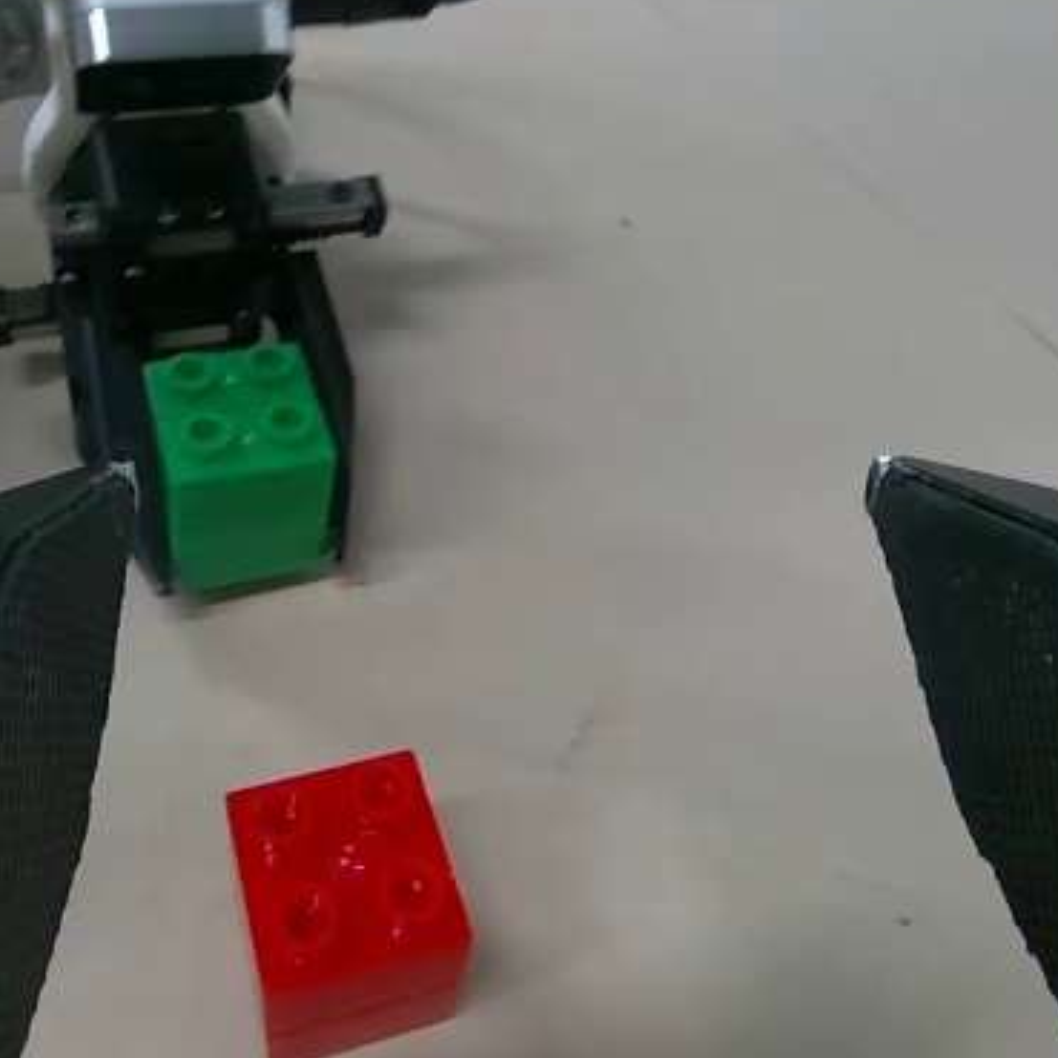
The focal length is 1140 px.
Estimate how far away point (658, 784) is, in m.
0.21
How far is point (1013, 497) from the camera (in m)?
0.08
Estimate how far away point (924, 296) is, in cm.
32.7
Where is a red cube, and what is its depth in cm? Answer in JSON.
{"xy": [345, 898], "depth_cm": 15.9}
